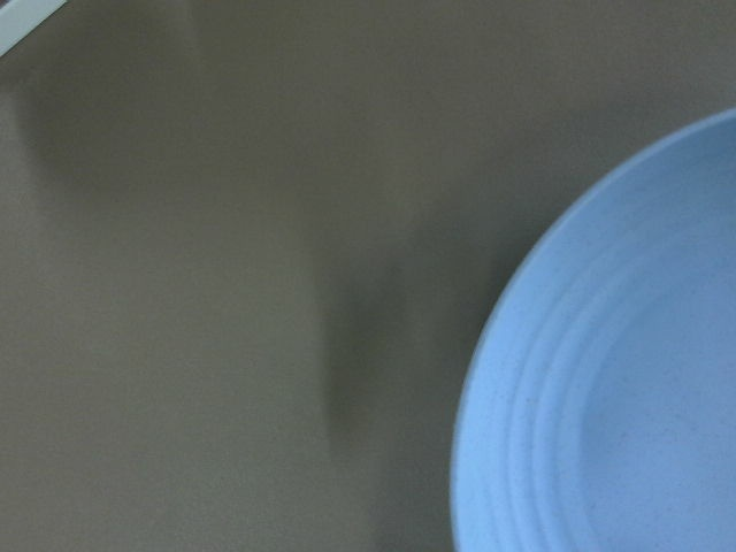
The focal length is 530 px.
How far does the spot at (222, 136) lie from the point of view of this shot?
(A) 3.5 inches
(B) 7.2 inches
B
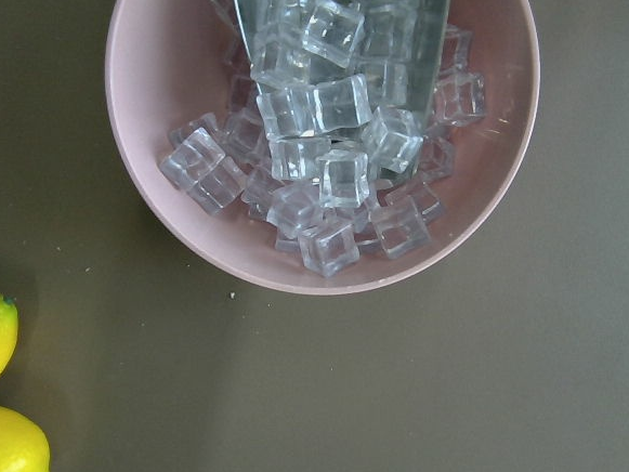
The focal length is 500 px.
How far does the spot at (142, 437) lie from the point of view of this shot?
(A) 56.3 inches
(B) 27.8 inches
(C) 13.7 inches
C
